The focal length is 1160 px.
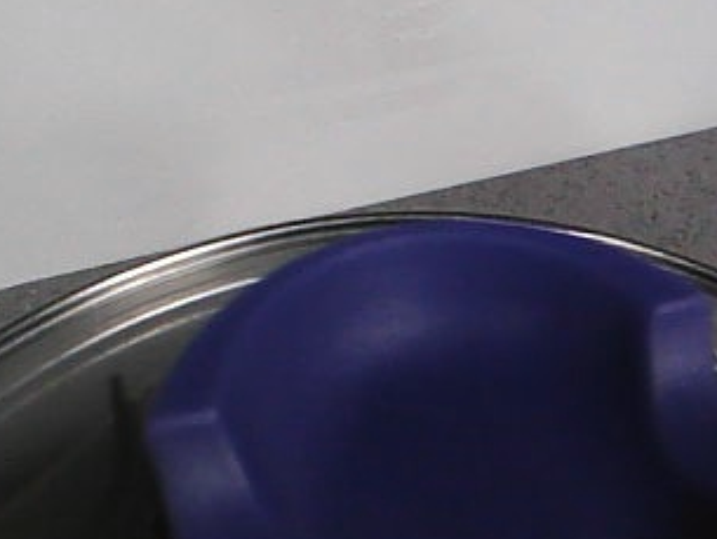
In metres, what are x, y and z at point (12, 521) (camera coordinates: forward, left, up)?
(0.092, 0.025, -0.018)

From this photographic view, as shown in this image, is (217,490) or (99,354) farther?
(99,354)

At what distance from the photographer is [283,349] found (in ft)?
0.371

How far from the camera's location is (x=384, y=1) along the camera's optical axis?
381 mm

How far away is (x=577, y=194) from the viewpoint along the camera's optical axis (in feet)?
1.542

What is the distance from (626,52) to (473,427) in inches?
13.72

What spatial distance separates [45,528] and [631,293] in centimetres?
5.6

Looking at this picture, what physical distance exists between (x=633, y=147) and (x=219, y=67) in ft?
0.653

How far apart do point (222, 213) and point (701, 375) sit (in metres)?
0.322

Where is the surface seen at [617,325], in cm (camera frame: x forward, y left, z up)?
(11.4, -2.5, -0.6)

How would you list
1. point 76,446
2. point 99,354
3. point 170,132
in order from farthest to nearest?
point 170,132, point 99,354, point 76,446

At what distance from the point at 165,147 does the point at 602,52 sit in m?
0.167

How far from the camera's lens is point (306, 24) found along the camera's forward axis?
1.238 feet

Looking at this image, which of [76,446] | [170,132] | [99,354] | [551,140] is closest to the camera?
[76,446]

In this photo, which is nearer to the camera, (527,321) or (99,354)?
(527,321)

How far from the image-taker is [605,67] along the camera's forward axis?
43.7 cm

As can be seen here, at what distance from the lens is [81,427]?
0.102 m

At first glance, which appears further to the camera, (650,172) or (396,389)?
(650,172)

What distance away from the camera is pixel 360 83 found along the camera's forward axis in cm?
40.2

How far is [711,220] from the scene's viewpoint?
1.496 feet

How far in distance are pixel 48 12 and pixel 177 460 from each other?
26.9cm

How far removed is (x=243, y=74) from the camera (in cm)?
38.2

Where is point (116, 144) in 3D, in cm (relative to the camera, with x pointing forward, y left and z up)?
(38.4, 7.8, 4.1)
